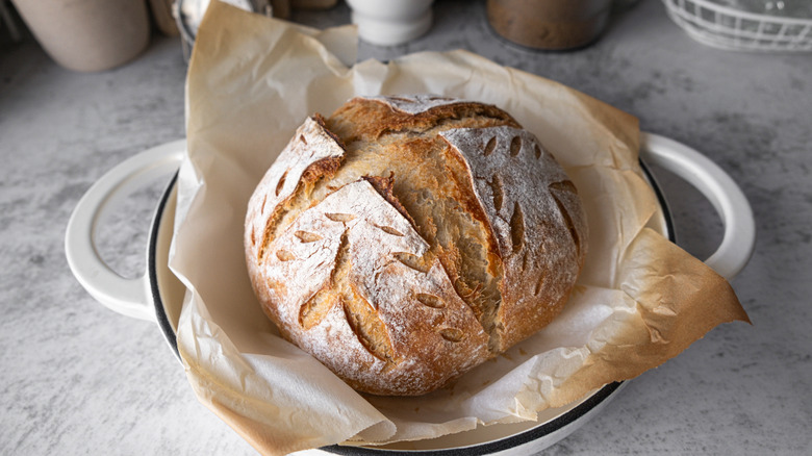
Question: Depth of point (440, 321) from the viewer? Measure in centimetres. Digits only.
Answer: 44.2

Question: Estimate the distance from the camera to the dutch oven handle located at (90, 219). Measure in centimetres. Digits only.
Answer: 49.3

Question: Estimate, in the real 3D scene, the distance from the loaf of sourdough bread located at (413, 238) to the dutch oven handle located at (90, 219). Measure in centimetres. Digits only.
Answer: 21.4

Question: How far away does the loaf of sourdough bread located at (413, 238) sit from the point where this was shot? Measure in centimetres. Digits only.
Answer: 43.9

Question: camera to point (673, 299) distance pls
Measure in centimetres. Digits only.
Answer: 45.6

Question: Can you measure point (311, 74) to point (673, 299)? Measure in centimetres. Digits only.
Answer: 31.0

